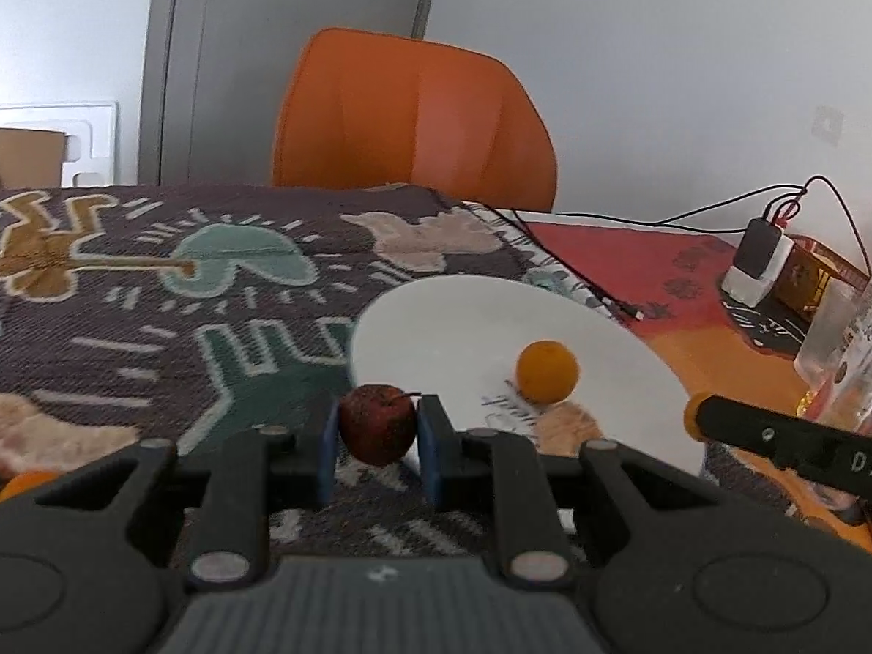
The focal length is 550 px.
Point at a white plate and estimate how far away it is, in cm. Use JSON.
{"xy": [444, 330], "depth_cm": 33.5}
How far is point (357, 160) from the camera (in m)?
0.789
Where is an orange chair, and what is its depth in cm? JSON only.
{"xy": [417, 117], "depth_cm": 84.4}
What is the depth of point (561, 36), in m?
1.152
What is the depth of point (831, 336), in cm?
40.7
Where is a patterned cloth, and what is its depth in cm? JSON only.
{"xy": [93, 303], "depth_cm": 31.4}
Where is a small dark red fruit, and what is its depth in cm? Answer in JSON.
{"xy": [377, 421], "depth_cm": 13.1}
